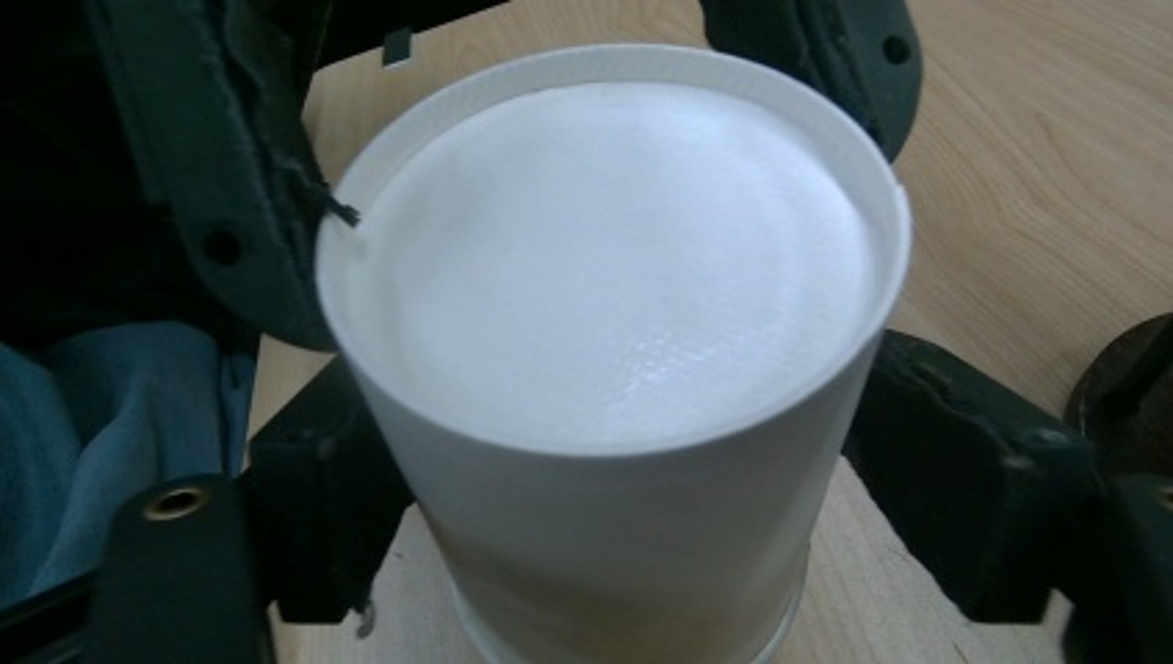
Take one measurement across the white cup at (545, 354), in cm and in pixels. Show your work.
Actual span ~ 5.1 cm
Edges: (347, 354), (870, 354)
Span in pixels = 870 - 347 = 523 px
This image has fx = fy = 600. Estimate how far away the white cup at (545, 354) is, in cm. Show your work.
Distance from the camera = focal length * actual span / span in pixels = 600 * 5.1 / 523 = 5.9 cm
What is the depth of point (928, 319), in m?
0.204
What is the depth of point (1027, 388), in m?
0.183
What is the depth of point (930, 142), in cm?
25.4
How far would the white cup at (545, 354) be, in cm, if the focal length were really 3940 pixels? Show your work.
Distance from the camera = focal length * actual span / span in pixels = 3940 * 5.1 / 523 = 38.4 cm
